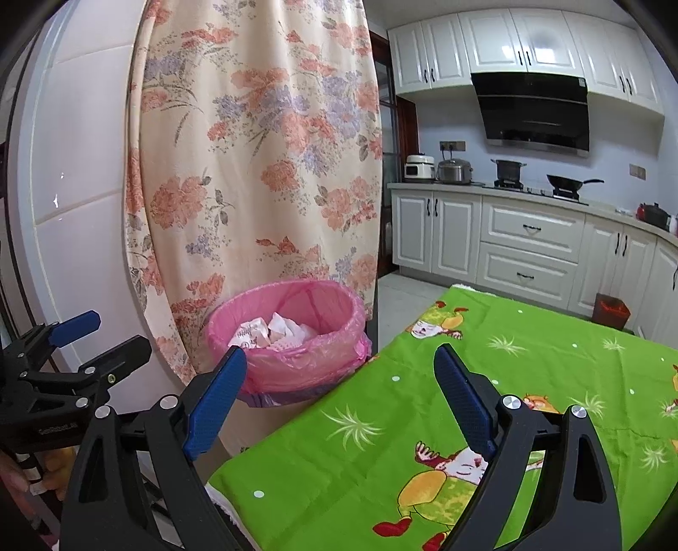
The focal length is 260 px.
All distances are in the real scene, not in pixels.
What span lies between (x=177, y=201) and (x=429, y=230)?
5.924 ft

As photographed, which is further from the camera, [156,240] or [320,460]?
[156,240]

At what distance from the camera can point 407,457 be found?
225mm

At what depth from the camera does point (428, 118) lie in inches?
80.69

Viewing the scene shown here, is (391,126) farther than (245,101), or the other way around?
(391,126)

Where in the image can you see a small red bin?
(610, 310)

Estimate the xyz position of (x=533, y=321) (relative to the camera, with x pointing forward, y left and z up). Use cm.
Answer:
(40.8, -37.9, -8.2)

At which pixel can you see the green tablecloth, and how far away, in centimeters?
[409,410], 28.6 centimeters

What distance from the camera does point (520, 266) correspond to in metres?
1.440

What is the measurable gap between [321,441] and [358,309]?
194 millimetres

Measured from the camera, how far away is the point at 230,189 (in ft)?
1.569

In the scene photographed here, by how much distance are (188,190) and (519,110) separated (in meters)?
2.114

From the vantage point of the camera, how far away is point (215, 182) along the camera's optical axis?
1.462 feet

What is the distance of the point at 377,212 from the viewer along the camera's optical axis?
784 millimetres

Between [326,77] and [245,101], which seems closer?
[245,101]

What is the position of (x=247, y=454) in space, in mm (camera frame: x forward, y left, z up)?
(239, 107, -201)

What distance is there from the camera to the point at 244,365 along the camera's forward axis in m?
0.112

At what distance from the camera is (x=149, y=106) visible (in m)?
0.295

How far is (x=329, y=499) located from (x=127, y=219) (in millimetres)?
480
